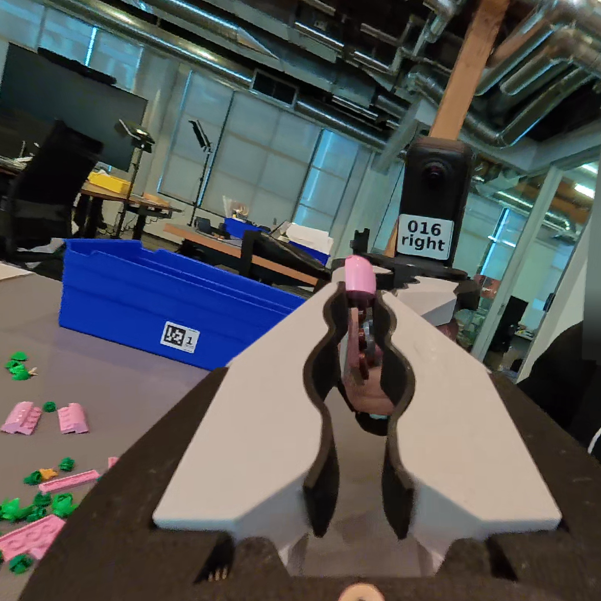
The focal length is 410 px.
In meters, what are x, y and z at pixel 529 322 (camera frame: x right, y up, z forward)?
(2.635, -0.253, 4.323)

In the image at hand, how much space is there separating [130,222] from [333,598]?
5.883m

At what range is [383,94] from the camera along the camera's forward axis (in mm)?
5027

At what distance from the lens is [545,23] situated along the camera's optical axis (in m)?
2.179

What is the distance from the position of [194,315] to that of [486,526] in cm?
49.2

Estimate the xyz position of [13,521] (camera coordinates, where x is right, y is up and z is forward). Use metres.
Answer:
(-0.149, -0.119, 0.240)

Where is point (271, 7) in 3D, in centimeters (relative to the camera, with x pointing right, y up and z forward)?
(-22.3, 289.9, 444.2)

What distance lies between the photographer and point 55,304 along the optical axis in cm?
61.0

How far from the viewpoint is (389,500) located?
7.3 centimetres

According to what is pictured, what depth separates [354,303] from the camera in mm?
138

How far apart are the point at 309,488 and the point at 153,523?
0.024m

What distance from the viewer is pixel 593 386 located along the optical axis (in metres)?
0.294

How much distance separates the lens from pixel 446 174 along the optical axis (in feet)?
0.870

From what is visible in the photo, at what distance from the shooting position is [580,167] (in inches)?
141.39

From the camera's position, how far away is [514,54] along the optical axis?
2.539 m

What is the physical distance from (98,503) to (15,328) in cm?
50.3
